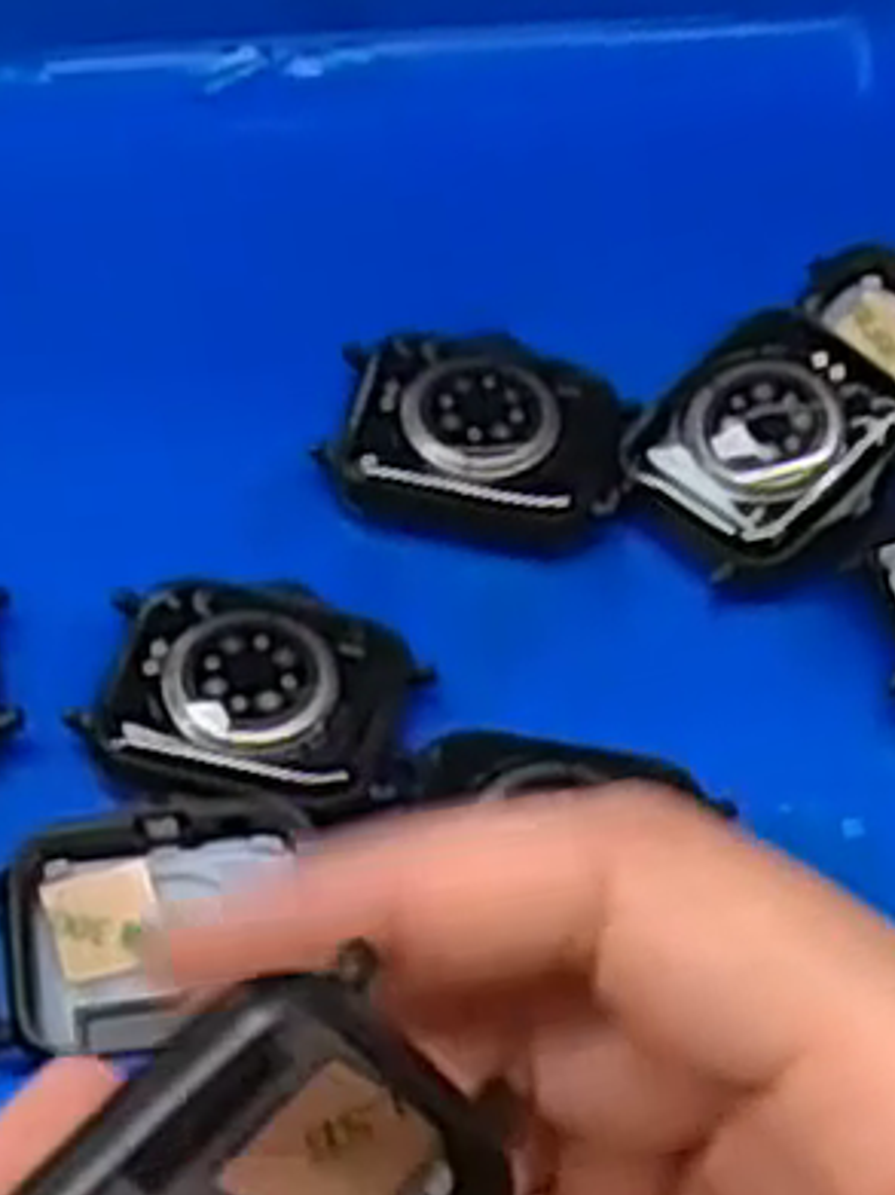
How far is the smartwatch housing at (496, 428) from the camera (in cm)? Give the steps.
Endpoints: (315, 450), (624, 448)
Physical size ≈ 4.9 cm
Apparent size = √((624 - 315)² + (450 - 448)²) = 309 px
Focal length ≈ 2150 px
Distance = focal length · physical size / apparent size = 2150 · 4.9 / 309 = 34.1 cm
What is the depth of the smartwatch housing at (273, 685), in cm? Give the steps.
Endpoints: (73, 713), (397, 770)
Physical size ≈ 4.7 cm
Apparent size = √((397 - 73)² + (770 - 713)²) = 329 px
Distance = focal length · physical size / apparent size = 2150 · 4.7 / 329 = 30.7 cm
